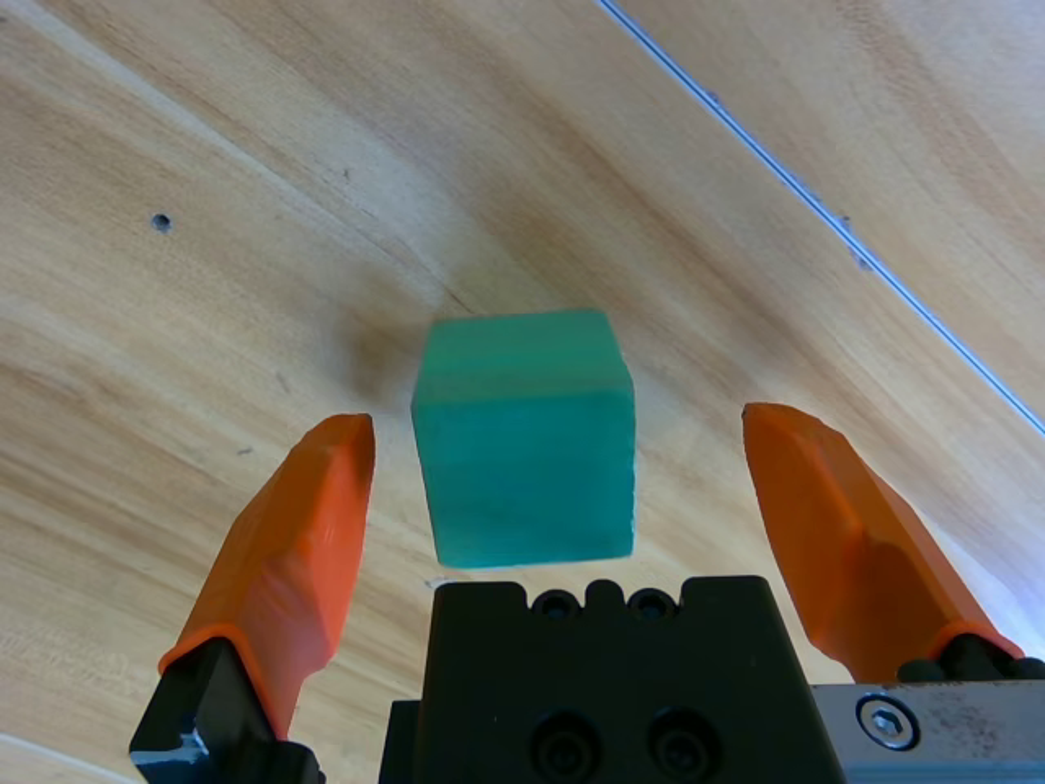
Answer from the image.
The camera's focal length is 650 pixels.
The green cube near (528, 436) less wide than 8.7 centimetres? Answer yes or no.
yes
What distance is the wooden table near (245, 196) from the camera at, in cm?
Depth: 13.5 centimetres.
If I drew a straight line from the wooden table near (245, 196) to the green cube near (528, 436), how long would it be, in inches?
roughly 3.1 inches
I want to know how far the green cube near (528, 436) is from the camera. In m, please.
Roughly 0.117 metres.
